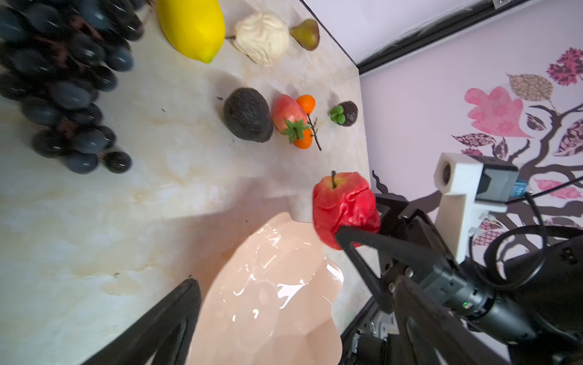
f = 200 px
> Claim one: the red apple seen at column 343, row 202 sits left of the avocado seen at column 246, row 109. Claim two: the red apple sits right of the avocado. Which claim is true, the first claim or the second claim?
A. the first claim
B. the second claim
B. the second claim
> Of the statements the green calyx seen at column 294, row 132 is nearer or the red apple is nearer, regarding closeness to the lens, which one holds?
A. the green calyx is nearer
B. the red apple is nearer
B. the red apple is nearer
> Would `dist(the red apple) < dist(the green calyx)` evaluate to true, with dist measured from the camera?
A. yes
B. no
A. yes
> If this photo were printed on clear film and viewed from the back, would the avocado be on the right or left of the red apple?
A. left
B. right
B. right
